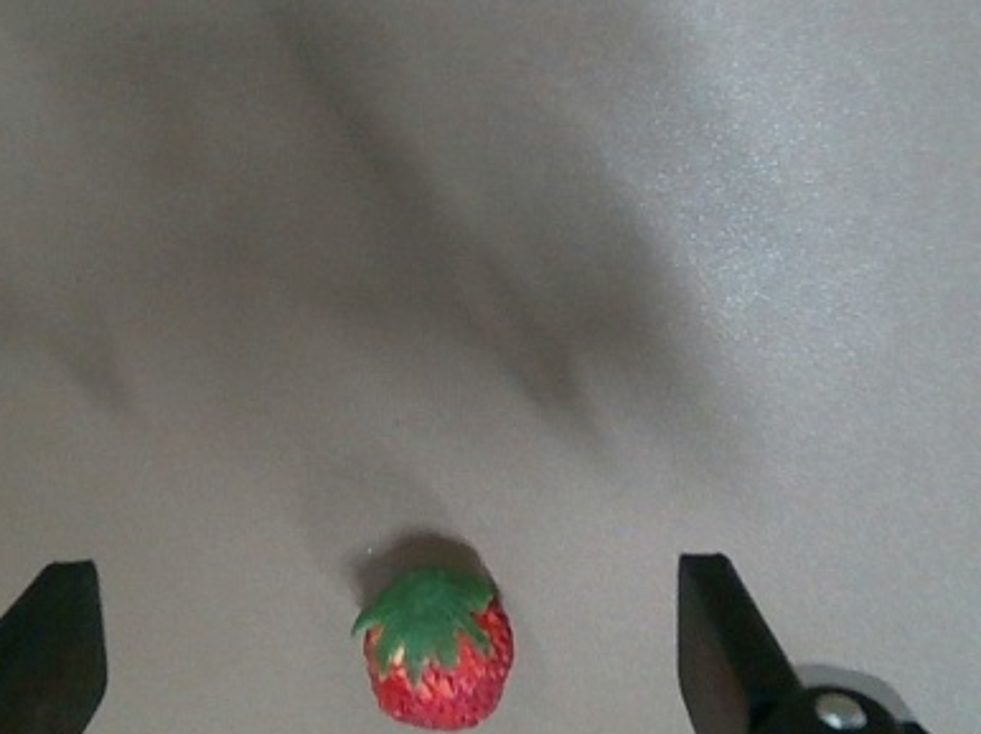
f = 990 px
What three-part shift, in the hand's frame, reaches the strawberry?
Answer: right: 0.7 cm, down: 1.8 cm, forward: 1.9 cm
